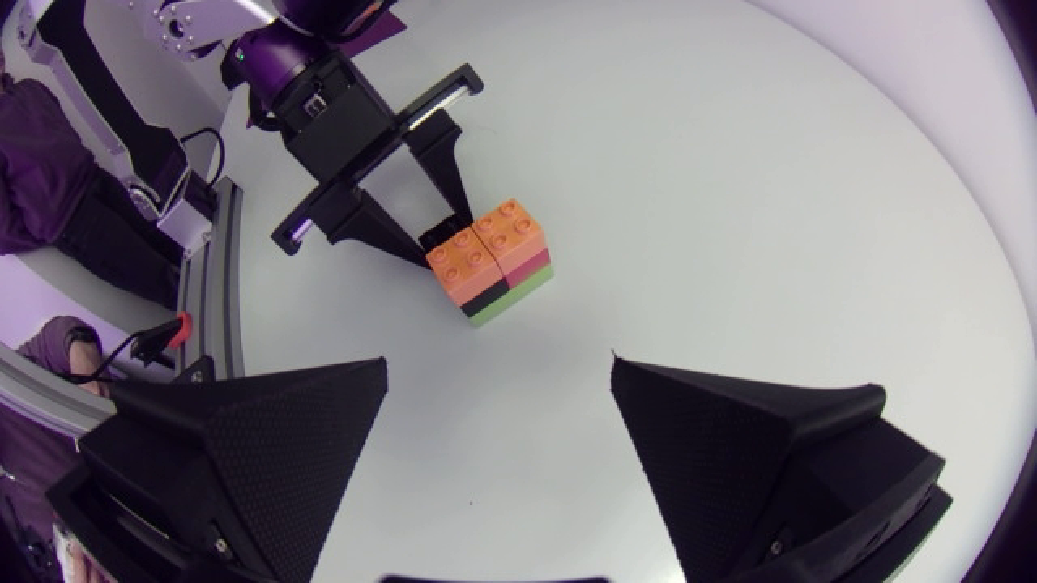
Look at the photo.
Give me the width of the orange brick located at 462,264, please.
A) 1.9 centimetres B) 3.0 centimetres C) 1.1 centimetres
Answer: B
